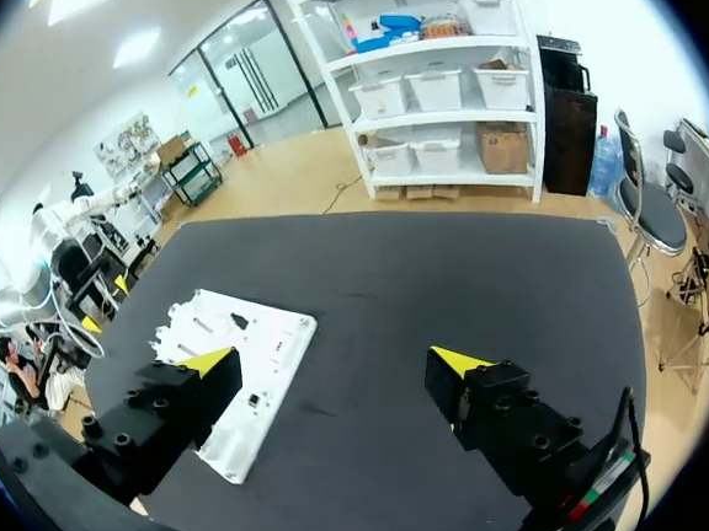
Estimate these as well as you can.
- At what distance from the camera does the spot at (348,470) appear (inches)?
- 8 in
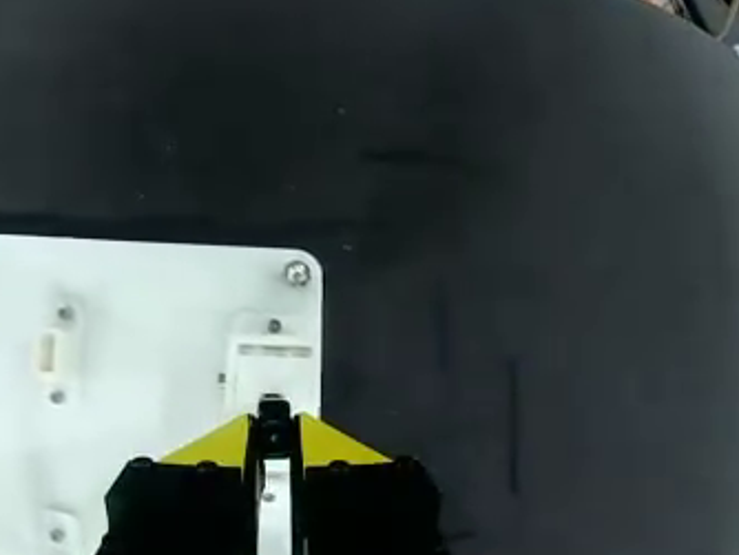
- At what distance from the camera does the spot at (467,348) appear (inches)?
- 7 in
